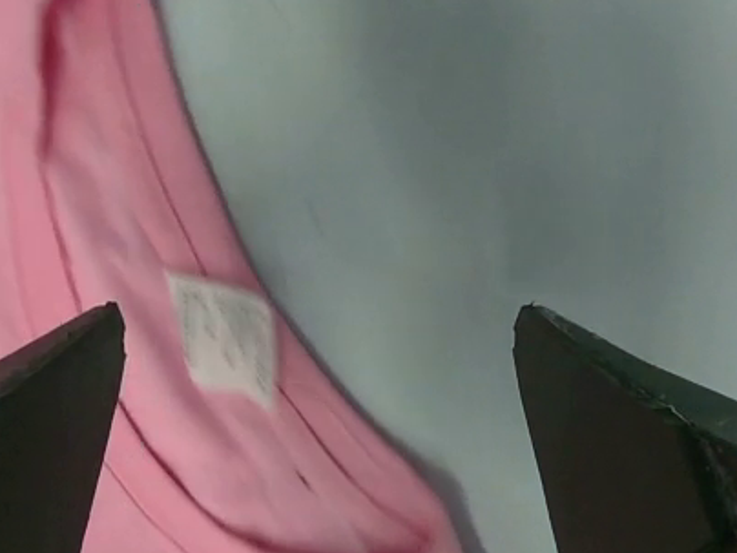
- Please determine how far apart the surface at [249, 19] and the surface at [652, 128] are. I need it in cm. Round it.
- The distance of the surface at [249, 19] from the surface at [652, 128] is about 9 centimetres.
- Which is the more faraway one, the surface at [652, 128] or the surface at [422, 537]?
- Comparing the surface at [422, 537] and the surface at [652, 128], the more distant object is the surface at [422, 537].
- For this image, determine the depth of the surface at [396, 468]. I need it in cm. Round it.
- In this image, the depth of the surface at [396, 468] is roughly 18 centimetres.
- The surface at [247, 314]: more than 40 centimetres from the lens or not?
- Nope
